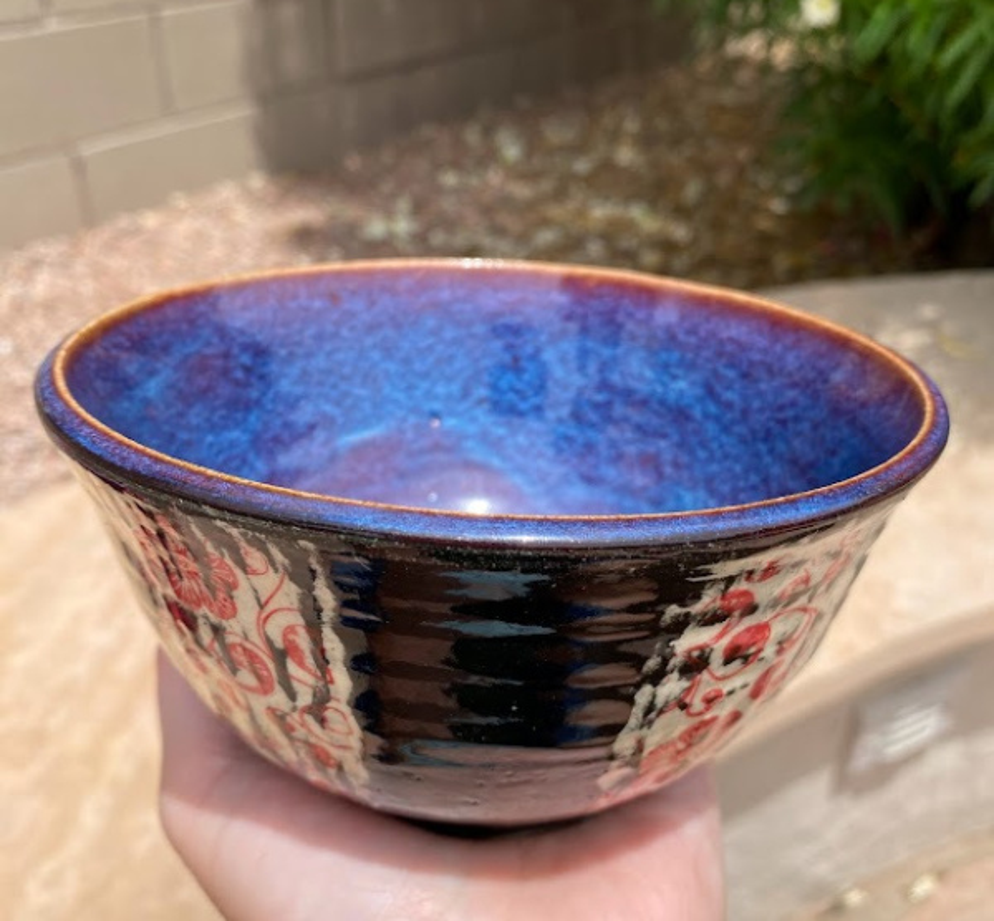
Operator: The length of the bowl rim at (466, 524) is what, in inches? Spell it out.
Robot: Six inches.
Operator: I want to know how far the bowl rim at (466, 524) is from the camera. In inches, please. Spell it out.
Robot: Eleven inches.
